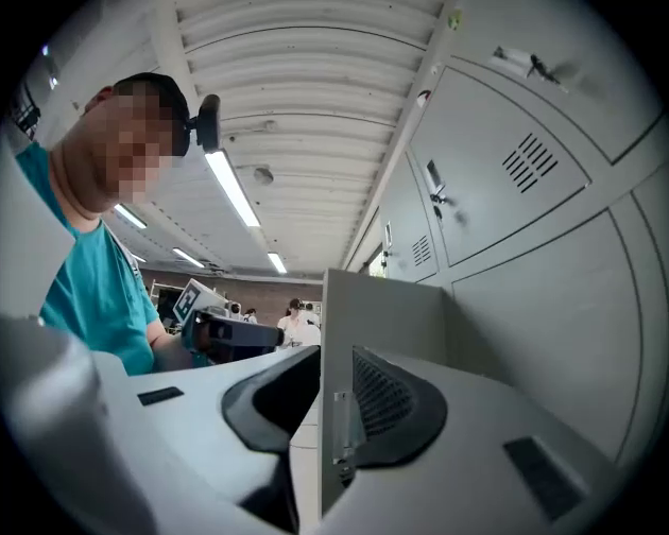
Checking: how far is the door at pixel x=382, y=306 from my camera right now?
Around 0.23 m.
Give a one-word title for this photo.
Lockers
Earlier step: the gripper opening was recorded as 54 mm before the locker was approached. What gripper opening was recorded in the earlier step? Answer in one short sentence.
The recorded gripper opening was 54 mm.
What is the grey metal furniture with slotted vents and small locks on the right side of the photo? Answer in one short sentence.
It is a set of metal lockers.
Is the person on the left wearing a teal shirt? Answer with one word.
Yes
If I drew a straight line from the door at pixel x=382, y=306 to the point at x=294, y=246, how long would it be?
Around 3.50 m.
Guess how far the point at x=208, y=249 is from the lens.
Around 3.66 m.
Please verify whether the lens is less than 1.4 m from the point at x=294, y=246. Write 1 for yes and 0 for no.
0
